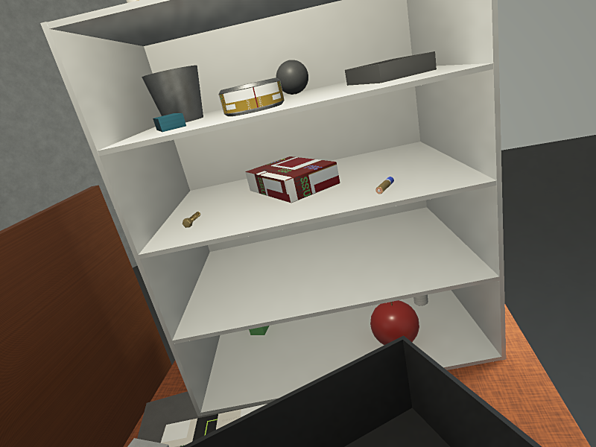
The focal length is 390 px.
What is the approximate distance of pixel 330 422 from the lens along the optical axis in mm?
492

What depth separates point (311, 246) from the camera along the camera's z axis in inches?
30.10

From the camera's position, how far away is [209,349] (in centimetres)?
71.7

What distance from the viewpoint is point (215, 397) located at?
2.095 ft

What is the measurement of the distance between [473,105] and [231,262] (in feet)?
1.63

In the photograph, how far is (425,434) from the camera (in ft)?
1.66

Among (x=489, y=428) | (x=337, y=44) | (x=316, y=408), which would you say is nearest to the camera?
(x=489, y=428)

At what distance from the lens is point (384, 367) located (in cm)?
50.5

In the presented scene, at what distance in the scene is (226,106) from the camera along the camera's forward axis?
51.7 centimetres

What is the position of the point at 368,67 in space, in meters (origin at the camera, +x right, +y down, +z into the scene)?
(0.096, -0.213, 0.539)

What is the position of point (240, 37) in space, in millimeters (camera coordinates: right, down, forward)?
(-102, -329, 699)

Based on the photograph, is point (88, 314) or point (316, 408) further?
point (88, 314)

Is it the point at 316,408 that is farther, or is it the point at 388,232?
the point at 388,232

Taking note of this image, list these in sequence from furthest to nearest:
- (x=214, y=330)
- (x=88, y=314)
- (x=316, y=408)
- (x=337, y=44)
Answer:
1. (x=88, y=314)
2. (x=337, y=44)
3. (x=214, y=330)
4. (x=316, y=408)

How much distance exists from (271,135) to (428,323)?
0.45m

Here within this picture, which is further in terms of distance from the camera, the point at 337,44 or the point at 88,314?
the point at 88,314

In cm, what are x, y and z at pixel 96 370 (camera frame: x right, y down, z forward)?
(-42.9, 31.3, 84.0)

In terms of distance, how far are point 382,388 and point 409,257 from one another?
0.717ft

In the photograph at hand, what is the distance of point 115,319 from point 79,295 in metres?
0.13

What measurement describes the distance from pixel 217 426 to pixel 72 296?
17.88 inches

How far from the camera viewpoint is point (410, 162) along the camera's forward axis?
650 mm

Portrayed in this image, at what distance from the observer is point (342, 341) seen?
0.70 meters

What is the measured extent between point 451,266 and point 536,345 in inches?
58.85
